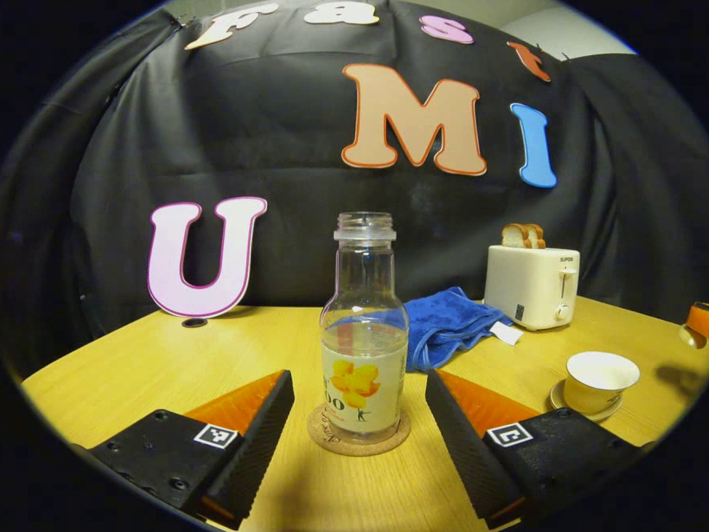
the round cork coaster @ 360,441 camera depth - 15.9 cm
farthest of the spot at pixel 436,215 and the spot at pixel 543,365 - the spot at pixel 436,215
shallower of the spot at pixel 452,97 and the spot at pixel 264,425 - the spot at pixel 264,425
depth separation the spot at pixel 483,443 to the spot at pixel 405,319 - 9.0 cm
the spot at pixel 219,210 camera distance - 55.0 cm
